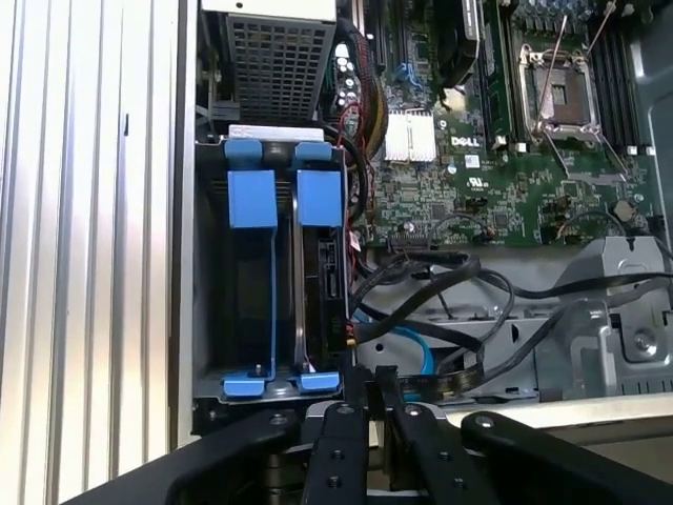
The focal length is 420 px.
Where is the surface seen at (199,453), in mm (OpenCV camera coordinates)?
(-29, 42, 89)

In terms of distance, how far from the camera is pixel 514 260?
1.220 feet

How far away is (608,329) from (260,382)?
6.65 inches

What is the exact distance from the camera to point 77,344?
30.4cm

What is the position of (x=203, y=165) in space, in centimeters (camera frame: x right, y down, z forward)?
(-6.2, -4.3, 19.5)

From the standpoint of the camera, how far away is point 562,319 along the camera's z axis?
23.7cm

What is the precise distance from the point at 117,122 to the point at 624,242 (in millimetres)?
396

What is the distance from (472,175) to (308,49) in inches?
7.89

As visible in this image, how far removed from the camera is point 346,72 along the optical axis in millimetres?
345

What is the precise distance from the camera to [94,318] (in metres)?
0.310

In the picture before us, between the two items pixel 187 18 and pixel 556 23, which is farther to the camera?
pixel 556 23

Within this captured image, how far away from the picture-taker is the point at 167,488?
7.7 centimetres

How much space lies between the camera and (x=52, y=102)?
1.079ft

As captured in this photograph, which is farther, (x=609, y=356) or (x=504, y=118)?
(x=504, y=118)

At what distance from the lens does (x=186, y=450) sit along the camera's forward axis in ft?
0.294

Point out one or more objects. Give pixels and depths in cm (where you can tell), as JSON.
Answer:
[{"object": "black wire", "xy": [421, 267]}, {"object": "disk", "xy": [324, 277], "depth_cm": 19.1}, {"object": "blue wire", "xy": [427, 356]}]

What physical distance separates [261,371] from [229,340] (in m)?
0.124

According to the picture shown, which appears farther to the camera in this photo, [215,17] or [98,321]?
[98,321]
